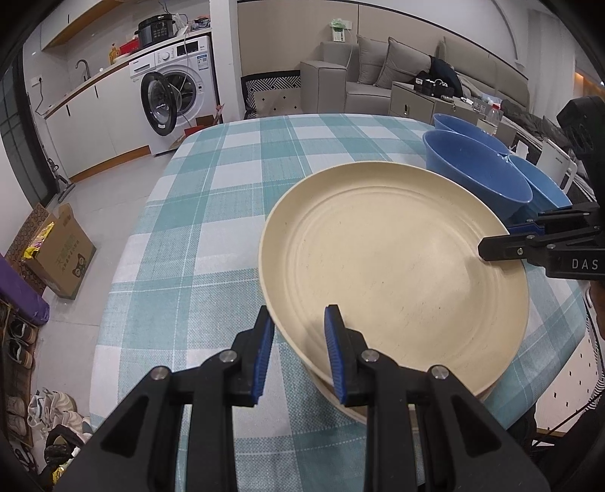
Of the two, pixel x=438, y=281 and pixel x=248, y=421, the one nearest the camera is pixel x=248, y=421.
The camera sees pixel x=410, y=111 at a depth of 92.5 cm.
The distance from the camera to pixel x=297, y=137 minus the distance to pixel x=410, y=290 comes out to 27.8 cm.
The range from the camera to pixel x=305, y=329 is 12.8 cm.
The z-distance from the camera to pixel x=231, y=399 is 6.3 cm.
